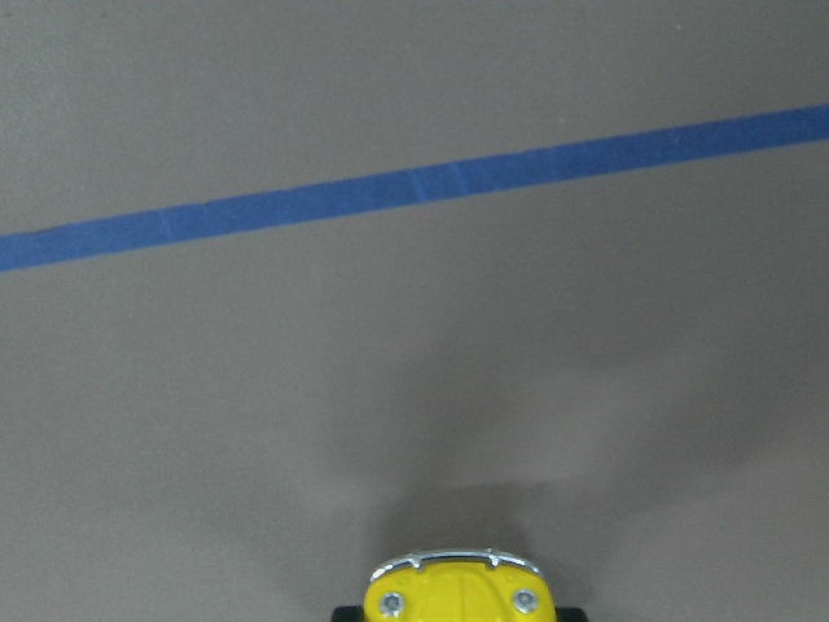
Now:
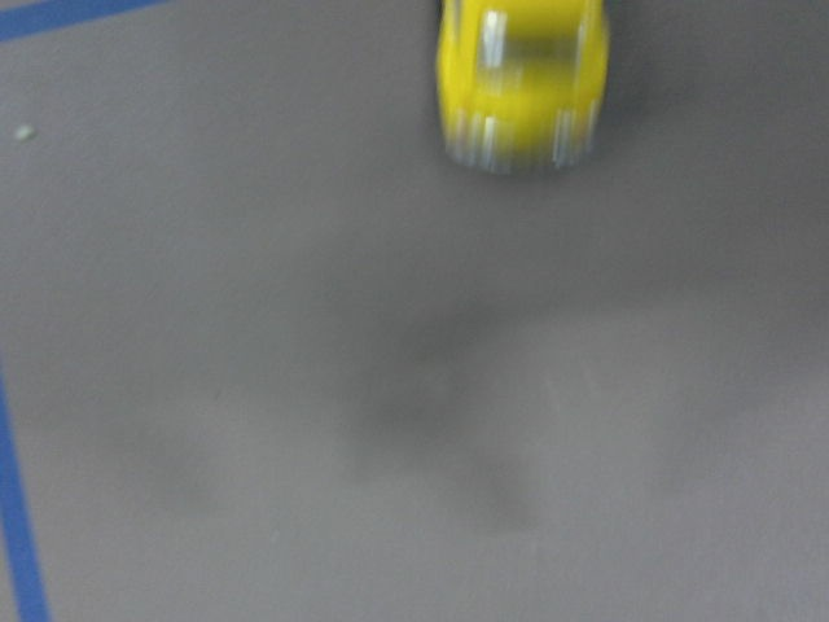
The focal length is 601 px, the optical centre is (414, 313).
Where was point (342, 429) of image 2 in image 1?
out of view
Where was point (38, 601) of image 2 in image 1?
out of view
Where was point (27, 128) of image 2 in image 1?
out of view
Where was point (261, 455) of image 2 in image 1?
out of view
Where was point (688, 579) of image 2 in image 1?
out of view
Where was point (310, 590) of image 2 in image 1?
out of view
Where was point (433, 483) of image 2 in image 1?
out of view
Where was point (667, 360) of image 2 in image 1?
out of view
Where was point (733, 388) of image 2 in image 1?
out of view
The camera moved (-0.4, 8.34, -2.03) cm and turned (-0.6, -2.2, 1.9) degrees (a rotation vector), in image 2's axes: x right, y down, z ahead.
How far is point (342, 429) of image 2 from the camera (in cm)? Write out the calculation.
In image 1: out of view, so can't triangulate
Depth by eye ≈ 19.0 cm
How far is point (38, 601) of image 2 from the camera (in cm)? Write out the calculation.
In image 1: out of view, so can't triangulate
Depth by eye ≈ 19.2 cm
